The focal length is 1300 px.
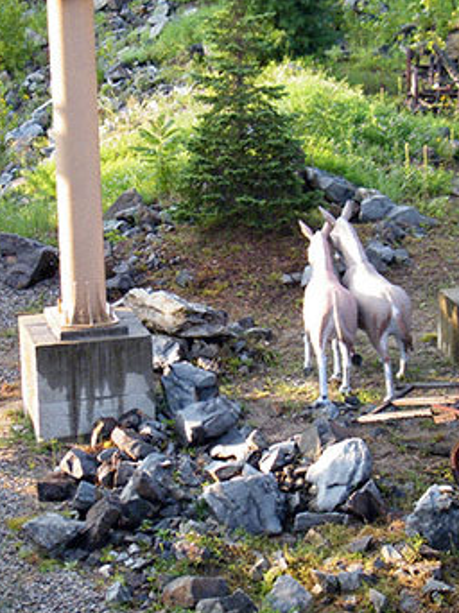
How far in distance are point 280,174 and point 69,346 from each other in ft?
15.5

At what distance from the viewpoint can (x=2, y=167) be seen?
19906mm

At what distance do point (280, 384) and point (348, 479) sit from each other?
2425mm

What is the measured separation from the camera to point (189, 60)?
22144 mm

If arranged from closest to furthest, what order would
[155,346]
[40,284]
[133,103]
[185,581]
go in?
[185,581]
[155,346]
[40,284]
[133,103]

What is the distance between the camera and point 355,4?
27.6 meters

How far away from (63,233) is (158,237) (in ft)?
13.2

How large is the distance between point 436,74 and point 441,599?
1592 centimetres

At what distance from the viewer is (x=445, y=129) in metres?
18.7

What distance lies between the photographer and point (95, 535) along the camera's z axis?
8391mm

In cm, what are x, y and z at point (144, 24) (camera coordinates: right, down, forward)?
(-175, -578, 2672)

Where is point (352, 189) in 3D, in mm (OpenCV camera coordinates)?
(1417, -1355, 15098)

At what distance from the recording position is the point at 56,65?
33.2 ft

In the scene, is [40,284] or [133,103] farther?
[133,103]

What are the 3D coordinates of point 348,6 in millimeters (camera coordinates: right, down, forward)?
(2485, -6266, 27379)

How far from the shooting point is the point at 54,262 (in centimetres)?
1430

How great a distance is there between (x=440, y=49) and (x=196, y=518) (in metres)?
16.3

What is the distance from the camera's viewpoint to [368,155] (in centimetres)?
1689

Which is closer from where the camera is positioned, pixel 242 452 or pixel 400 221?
pixel 242 452

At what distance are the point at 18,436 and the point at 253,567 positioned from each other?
303 cm

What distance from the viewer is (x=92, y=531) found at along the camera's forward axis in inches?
330

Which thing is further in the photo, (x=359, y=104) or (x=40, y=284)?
(x=359, y=104)

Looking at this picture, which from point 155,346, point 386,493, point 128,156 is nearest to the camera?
point 386,493
